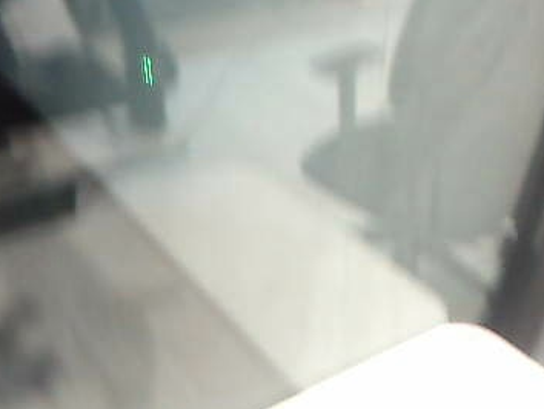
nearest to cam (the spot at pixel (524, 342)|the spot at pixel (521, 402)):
the spot at pixel (521, 402)
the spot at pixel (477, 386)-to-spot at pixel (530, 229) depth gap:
0.126 m
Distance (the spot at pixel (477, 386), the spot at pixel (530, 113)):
0.314 m
